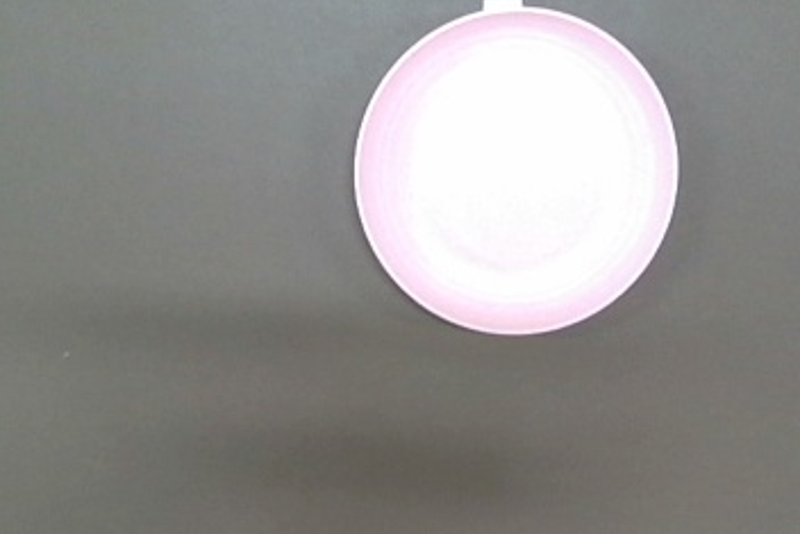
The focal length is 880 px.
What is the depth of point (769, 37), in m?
0.55
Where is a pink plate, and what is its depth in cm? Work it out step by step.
Location: (514, 151)
Endpoints: (442, 317), (590, 22)
Span in the image = sqrt((590 - 442)**2 + (317 - 22)**2) = 330 px
True span ~ 19.9 cm
Distance = focal length * true span / span in the image = 880 * 19.9 / 330 = 53.1 cm
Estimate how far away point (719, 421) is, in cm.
59.7
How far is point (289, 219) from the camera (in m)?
0.56
